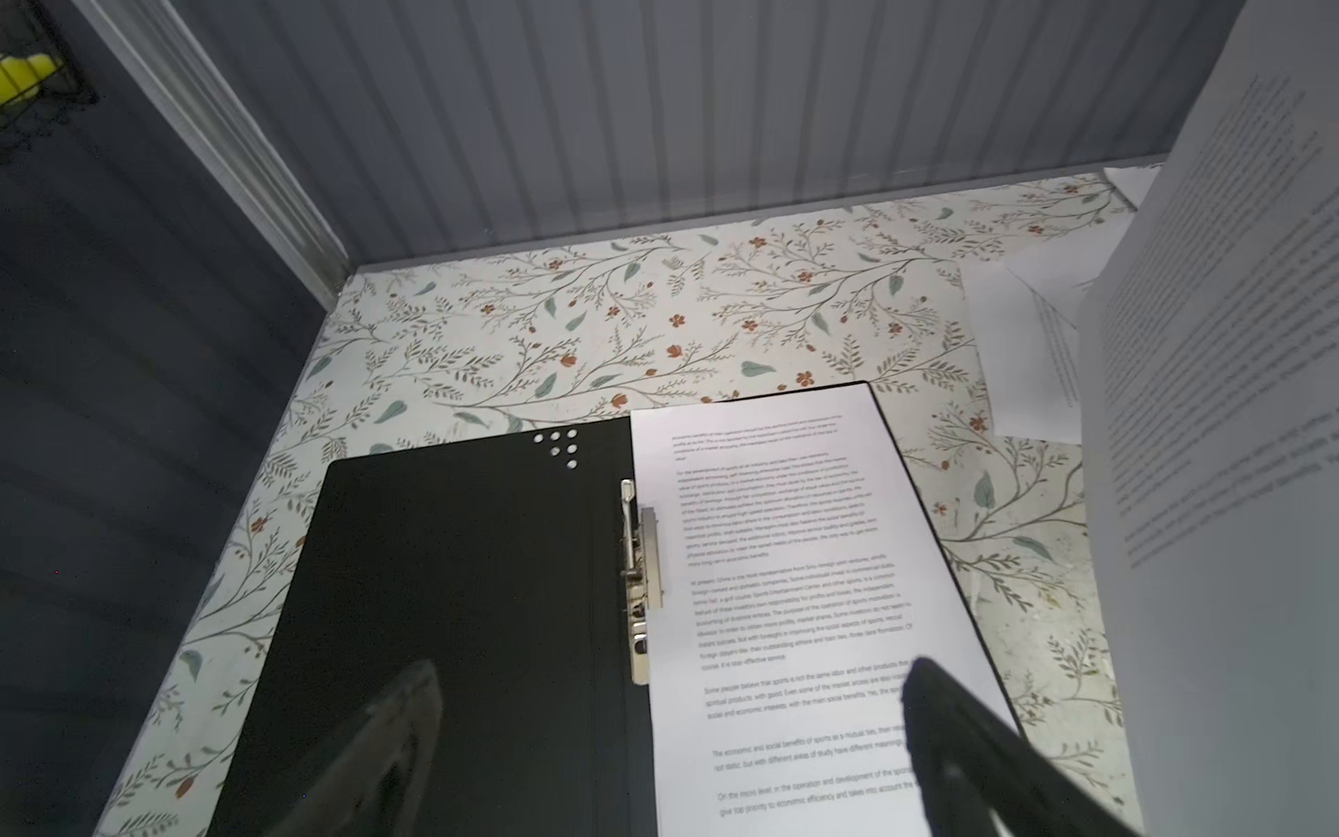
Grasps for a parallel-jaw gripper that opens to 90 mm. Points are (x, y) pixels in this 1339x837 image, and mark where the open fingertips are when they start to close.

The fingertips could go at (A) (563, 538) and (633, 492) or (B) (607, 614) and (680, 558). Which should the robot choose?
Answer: B

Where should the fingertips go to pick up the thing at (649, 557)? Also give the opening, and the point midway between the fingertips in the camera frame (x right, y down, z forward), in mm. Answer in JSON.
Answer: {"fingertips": [[608, 558], [673, 547]], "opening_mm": 48, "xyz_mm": [-22, 92, 347]}

